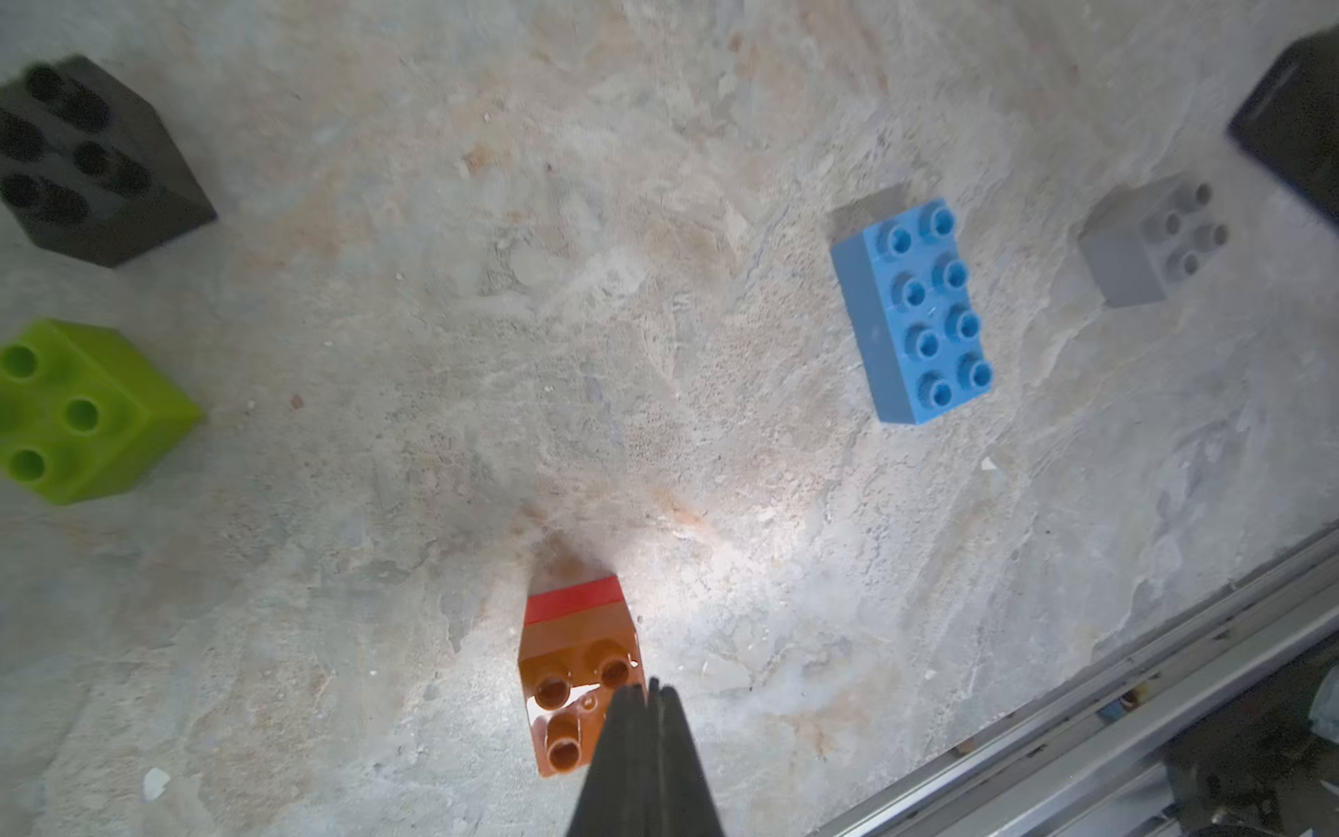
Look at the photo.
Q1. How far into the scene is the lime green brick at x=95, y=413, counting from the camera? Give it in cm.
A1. 11.1

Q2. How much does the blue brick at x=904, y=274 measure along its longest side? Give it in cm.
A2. 6.0

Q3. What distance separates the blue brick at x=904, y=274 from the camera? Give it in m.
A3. 0.148

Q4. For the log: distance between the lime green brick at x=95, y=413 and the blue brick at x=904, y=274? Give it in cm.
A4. 22.1

